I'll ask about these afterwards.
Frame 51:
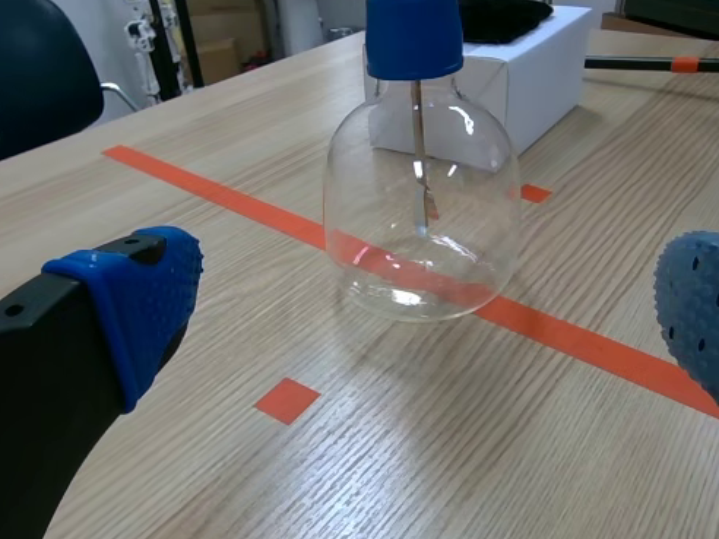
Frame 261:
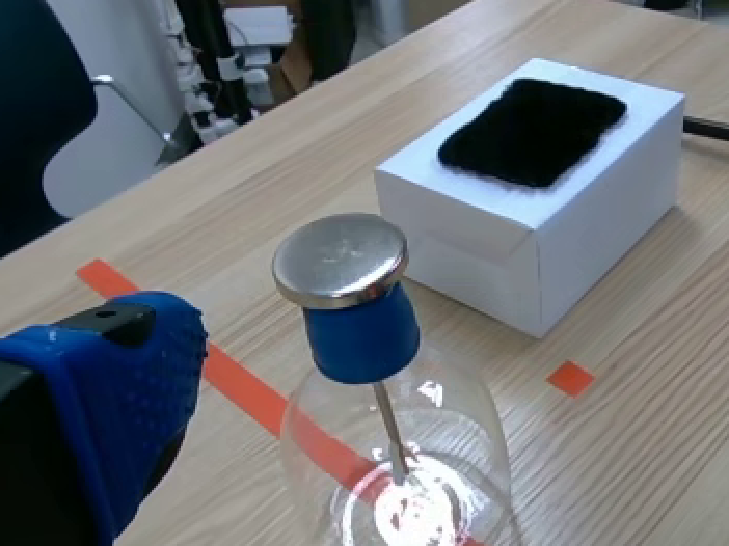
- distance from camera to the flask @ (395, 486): 302 millimetres.
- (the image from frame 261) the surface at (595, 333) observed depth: 443 millimetres.
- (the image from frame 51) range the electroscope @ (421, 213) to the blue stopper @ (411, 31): 70 millimetres.
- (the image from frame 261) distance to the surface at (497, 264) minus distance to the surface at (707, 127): -118 millimetres.
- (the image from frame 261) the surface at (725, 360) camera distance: 410 millimetres.
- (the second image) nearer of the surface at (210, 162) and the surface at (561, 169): The surface at (561, 169).
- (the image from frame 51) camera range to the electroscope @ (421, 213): 234 millimetres.
